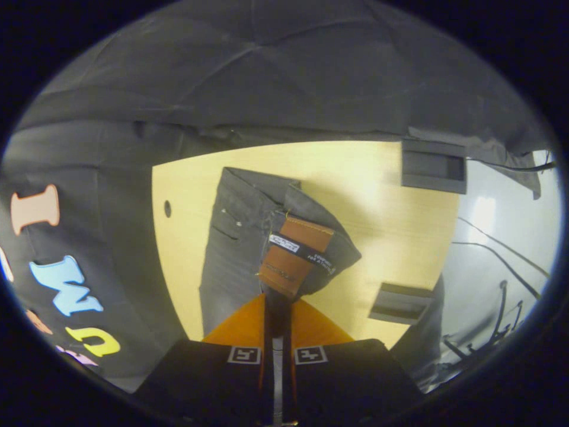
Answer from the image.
- Which is the more distant of the point at <361, 107> and the point at <417, 209>?
= point at <361, 107>
- From the camera, how far is the table at pixel <373, 207> in centimeters? Digits only.
= 19.4
- How far into the scene is the point at <155, 153>, counting from the camera in centimeters? Digits only.
= 57.0
- Please estimate how far the point at <154, 111> lies from the table at pixel <373, 207>. Give it in centimeters. Digits only.
= 65.1
- Roughly how much farther back than the point at <396, 198> is the point at <154, 111> in centimeters? Digits only.
= 22.6
